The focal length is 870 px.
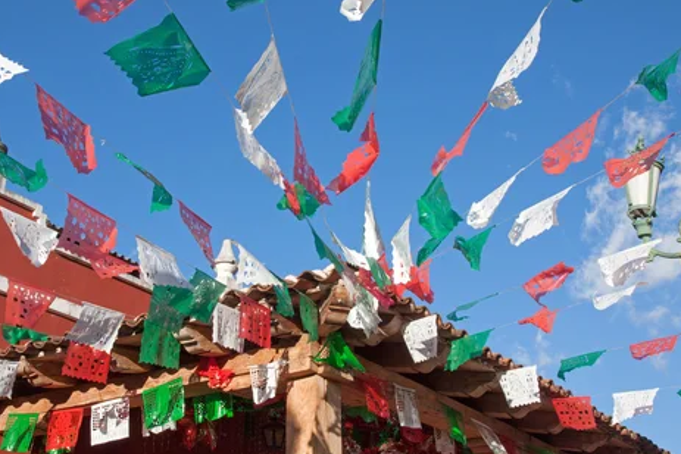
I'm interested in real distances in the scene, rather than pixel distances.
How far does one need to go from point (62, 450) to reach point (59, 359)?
1.40 m

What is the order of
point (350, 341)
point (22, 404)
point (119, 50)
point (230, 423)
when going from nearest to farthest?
point (119, 50) → point (350, 341) → point (22, 404) → point (230, 423)

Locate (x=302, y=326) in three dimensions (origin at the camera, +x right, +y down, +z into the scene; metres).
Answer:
(-0.27, 0.69, 6.08)

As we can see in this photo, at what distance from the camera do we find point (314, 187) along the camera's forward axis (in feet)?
18.7

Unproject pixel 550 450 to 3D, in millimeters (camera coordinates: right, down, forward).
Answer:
(2077, 2210, 8802)

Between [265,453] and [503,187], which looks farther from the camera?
[265,453]

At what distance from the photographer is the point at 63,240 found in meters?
5.27

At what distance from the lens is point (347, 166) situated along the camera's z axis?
5.85 m

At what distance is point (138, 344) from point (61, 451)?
190 centimetres

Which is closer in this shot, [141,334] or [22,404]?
[141,334]

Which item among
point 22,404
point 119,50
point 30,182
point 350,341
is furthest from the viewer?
point 22,404

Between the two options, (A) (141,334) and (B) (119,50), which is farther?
(A) (141,334)

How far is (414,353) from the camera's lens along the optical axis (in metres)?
6.22

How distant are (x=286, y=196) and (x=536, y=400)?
113 inches

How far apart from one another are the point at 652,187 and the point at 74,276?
630 cm

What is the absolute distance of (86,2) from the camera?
13.6 ft

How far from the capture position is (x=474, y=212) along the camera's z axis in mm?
6580

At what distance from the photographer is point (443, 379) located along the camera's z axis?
7289 millimetres

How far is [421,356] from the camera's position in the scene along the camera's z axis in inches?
245

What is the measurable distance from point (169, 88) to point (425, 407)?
375cm

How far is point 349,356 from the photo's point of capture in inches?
239

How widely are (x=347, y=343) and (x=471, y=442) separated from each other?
96.4 inches

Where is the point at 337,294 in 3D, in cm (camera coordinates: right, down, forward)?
(-2, 43, 562)
